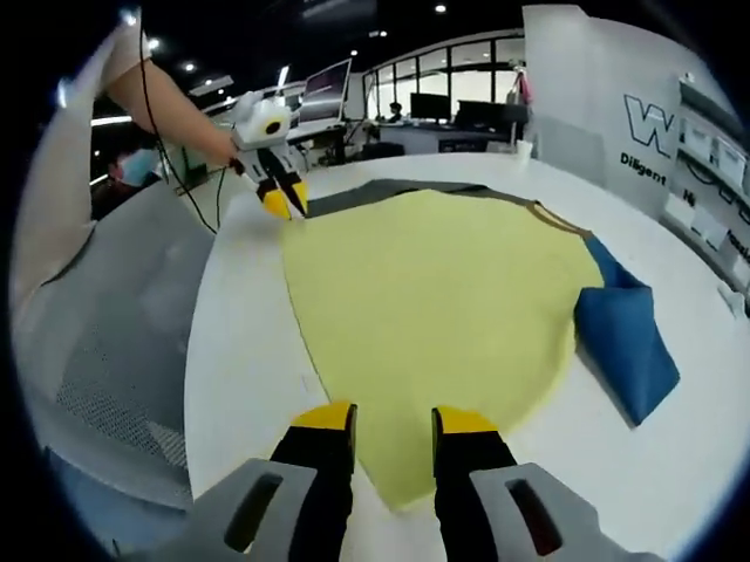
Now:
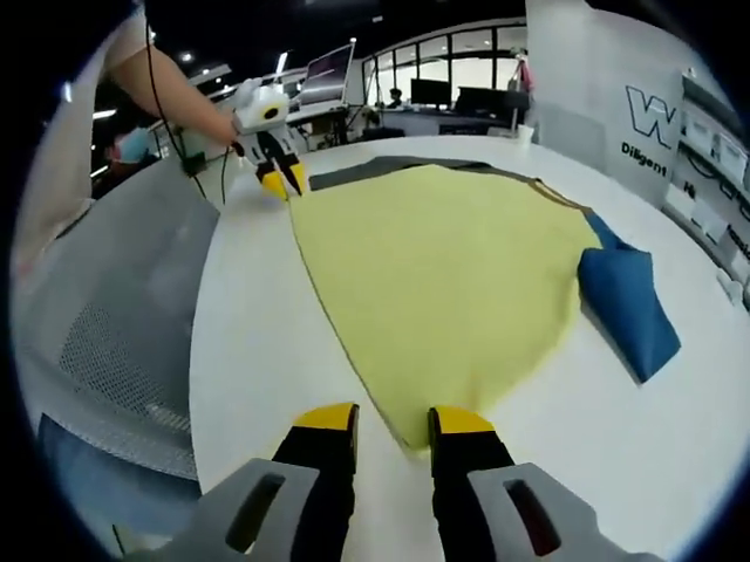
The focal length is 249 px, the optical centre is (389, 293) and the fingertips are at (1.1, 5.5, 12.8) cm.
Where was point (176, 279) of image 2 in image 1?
[170, 297]
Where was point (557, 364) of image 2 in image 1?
[548, 413]
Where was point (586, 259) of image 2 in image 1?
[584, 298]
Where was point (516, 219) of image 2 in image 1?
[512, 250]
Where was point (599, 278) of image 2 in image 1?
[596, 318]
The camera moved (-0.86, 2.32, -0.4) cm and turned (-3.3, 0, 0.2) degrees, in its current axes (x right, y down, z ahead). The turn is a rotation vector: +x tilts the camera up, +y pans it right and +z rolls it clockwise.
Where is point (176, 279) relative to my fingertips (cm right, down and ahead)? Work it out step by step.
Match in image 1: (170, 297)
Lens distortion: too large to triangulate
Estimated depth: about 19.7 cm
Right of the camera: about -23.3 cm
Down from the camera: about -1.5 cm
Offset = (right, down, depth) - fingertips = (-23.3, -1.5, 19.7) - (1.1, 5.5, 12.8) = (-24.4, -7.0, 6.9) cm
Between the fingers? no
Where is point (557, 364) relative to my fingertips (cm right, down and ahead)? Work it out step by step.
Match in image 1: (548, 413)
Lens distortion: too large to triangulate
Estimated depth: about 13.3 cm
Right of the camera: about 11.2 cm
Down from the camera: about 4.8 cm
Offset = (right, down, depth) - fingertips = (11.2, 4.8, 13.3) - (1.1, 5.5, 12.8) = (10.1, -0.7, 0.5) cm
Between the fingers? no
